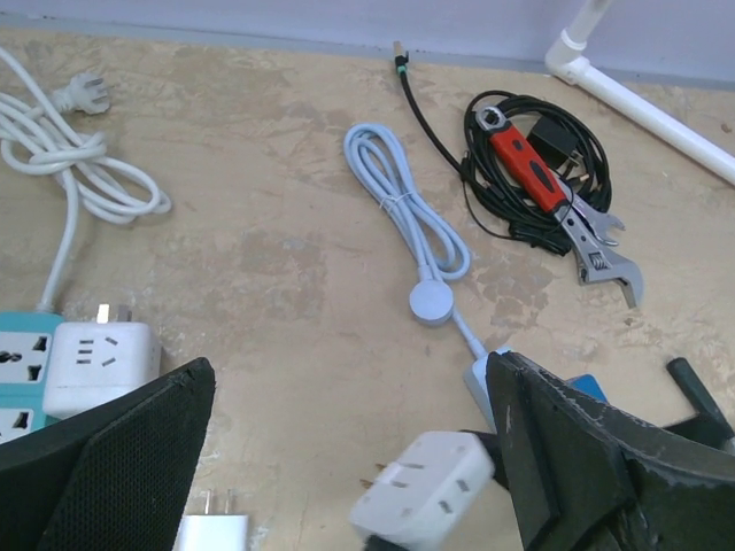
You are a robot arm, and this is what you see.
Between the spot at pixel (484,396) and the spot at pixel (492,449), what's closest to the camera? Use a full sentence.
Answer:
Between the spot at pixel (484,396) and the spot at pixel (492,449), the lens is nearest to the spot at pixel (492,449).
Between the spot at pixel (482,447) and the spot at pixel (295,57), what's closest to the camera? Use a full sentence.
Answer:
Between the spot at pixel (482,447) and the spot at pixel (295,57), the lens is nearest to the spot at pixel (482,447).
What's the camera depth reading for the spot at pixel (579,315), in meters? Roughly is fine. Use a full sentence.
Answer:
The distance between the lens and the spot at pixel (579,315) is 0.47 m.
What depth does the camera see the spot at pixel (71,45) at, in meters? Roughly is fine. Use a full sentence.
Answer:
In this image, the depth of the spot at pixel (71,45) is roughly 0.47 m.
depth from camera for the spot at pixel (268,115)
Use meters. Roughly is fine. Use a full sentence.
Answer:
The spot at pixel (268,115) appears at a camera distance of 0.48 m.
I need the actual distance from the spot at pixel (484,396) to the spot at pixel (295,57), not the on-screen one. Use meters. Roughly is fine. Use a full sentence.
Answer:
Going straight from the spot at pixel (484,396) to the spot at pixel (295,57) covers 0.39 m.
